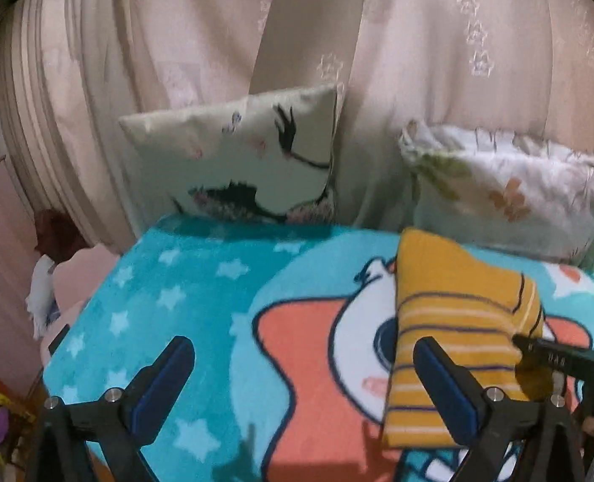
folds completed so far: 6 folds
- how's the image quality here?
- a bit soft and grainy, indoor lighting
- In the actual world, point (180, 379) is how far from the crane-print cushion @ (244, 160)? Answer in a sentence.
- A string stretched from point (180, 379) to the crane-print cushion @ (244, 160) would measure 30.8 centimeters.
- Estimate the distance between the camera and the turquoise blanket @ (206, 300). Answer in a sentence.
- Along the camera's viewing axis, the turquoise blanket @ (206, 300) is 36.5 centimeters out.
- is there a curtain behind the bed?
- Yes, light-coloured curtains hang behind it.
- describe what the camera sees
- Two black grippers are in front of a bed with a turquoise cartoon-print cover, two printed pillows and a striped mustard-yellow cloth item, with curtains behind.
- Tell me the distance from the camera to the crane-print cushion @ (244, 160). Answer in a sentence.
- From the viewpoint of this photo, the crane-print cushion @ (244, 160) is 34.4 centimeters away.
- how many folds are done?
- 6 folds
